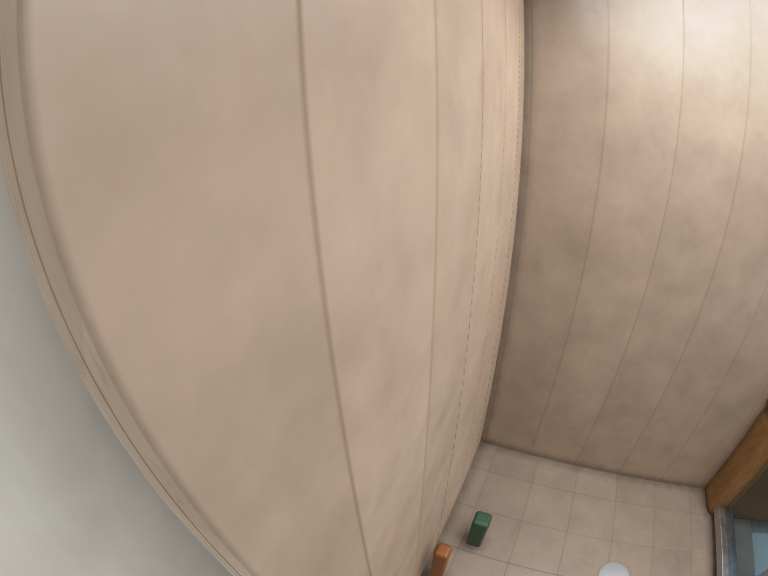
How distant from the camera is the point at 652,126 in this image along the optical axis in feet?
2.437

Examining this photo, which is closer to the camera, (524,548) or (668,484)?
(524,548)

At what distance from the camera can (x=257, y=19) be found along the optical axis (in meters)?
0.131

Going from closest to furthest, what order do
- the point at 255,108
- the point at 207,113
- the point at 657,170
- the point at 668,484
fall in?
1. the point at 207,113
2. the point at 255,108
3. the point at 657,170
4. the point at 668,484

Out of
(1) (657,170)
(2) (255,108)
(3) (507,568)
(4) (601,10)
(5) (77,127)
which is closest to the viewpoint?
(5) (77,127)

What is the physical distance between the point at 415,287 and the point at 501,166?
0.443m

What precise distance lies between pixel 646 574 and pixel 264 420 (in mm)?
1489

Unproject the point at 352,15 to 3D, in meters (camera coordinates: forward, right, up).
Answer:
(0.187, -0.019, 0.161)

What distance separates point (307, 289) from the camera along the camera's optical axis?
21.1 cm

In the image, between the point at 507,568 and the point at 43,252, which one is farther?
the point at 507,568

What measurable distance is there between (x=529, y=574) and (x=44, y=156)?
144.2cm

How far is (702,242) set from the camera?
0.793 meters

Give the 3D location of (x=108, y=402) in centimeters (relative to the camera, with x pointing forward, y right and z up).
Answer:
(13.8, -12.5, -5.2)

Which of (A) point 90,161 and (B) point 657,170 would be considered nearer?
(A) point 90,161

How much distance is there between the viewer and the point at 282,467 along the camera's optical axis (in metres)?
0.217

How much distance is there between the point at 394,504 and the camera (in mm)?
478

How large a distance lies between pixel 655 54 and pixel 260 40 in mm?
999

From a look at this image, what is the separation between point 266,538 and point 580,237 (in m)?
1.030

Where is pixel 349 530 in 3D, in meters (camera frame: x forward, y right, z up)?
(0.343, -0.036, -0.251)

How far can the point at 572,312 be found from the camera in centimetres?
107.7

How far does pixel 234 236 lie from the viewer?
0.154 m

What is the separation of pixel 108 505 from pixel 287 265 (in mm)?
317

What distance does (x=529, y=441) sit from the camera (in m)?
1.384
